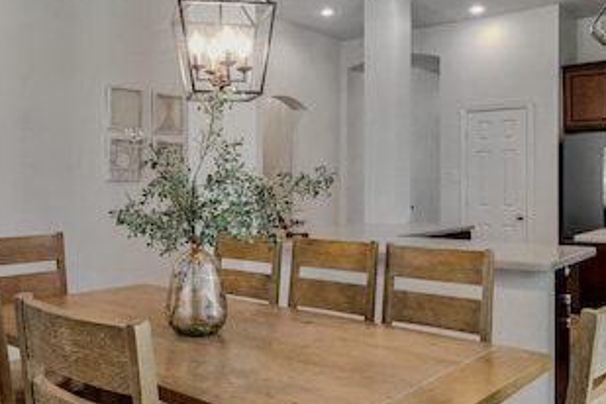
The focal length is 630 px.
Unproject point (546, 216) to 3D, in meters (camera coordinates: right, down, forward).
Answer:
(2.33, 0.14, 6.44)

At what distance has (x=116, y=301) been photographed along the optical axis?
2.37 metres

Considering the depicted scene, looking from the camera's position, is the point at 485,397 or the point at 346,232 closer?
the point at 485,397

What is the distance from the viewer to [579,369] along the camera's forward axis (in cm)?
116

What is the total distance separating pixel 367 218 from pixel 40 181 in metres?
2.76

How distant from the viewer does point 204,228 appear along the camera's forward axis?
5.91ft

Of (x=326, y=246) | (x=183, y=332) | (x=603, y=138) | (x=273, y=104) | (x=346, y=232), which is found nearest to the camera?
(x=183, y=332)

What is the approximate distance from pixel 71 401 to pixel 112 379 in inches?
5.6

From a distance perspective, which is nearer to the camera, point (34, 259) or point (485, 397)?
point (485, 397)

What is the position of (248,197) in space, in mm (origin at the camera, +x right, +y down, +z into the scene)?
(-159, -15, 1780)

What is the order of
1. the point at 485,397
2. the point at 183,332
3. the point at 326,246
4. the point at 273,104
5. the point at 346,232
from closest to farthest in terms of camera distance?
1. the point at 485,397
2. the point at 183,332
3. the point at 326,246
4. the point at 346,232
5. the point at 273,104

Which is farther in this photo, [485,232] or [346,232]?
[485,232]

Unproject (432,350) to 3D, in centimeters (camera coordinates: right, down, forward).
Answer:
(35, 41, 182)

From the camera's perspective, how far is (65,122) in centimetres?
441

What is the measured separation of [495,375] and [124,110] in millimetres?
3875

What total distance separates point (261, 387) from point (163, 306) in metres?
0.92

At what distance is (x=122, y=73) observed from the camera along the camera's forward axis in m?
4.81

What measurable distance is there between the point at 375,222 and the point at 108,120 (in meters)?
2.39

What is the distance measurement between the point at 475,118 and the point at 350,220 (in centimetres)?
192

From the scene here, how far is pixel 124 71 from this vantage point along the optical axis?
4825mm

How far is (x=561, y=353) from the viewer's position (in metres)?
3.20

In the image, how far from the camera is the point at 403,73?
18.4 ft

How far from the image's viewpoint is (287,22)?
6.60 m
